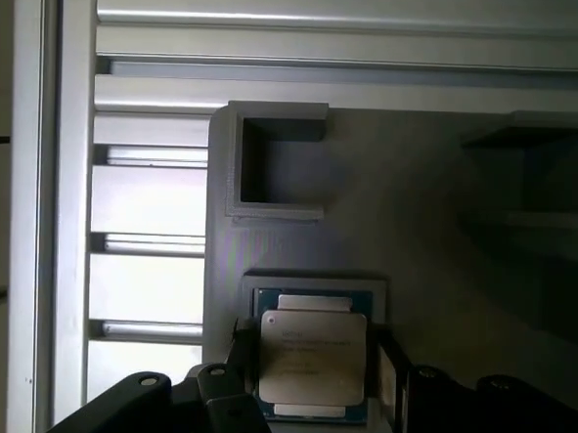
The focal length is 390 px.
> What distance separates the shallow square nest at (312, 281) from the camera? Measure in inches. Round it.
6 in
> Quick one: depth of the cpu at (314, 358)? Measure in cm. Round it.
15 cm
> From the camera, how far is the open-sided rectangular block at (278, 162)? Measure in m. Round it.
0.16 m
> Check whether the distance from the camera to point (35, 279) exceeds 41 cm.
no
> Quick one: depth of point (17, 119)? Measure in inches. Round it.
7 in
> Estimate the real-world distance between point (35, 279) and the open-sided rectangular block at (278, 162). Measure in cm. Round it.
12 cm
